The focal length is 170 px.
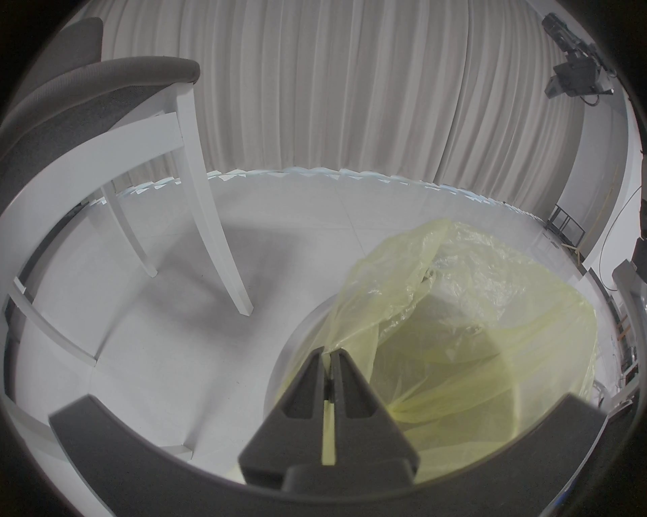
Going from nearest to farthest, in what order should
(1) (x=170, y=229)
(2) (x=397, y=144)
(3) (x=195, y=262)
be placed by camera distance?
1. (3) (x=195, y=262)
2. (1) (x=170, y=229)
3. (2) (x=397, y=144)

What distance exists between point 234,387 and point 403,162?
4.956 ft

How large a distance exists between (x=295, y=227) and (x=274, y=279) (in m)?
0.25

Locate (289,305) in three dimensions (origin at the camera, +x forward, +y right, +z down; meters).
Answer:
(0.410, -0.083, 0.112)

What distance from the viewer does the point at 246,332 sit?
13.77 inches

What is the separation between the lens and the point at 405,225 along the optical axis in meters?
0.73

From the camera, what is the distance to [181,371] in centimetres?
26.1

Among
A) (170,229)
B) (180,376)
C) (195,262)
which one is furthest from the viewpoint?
(170,229)

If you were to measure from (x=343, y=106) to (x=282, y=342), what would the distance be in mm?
1206

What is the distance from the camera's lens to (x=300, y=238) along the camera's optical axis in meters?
0.59

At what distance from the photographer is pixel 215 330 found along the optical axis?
341mm

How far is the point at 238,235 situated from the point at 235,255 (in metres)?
0.11

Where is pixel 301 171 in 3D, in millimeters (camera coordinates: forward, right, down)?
(1093, -152, -599)

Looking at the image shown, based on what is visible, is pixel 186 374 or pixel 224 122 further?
pixel 224 122

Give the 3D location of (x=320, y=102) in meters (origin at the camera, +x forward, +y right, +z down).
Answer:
(0.805, -0.015, -0.930)

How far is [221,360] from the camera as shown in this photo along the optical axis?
0.972 feet

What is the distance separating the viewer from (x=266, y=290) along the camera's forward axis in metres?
0.43

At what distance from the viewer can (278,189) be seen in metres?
0.88

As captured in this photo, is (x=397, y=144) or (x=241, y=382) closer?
(x=241, y=382)

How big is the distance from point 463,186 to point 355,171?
107.0cm

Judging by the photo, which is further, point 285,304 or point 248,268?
point 248,268

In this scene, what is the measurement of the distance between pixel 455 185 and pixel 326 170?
3.820ft

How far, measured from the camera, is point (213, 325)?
0.35 m
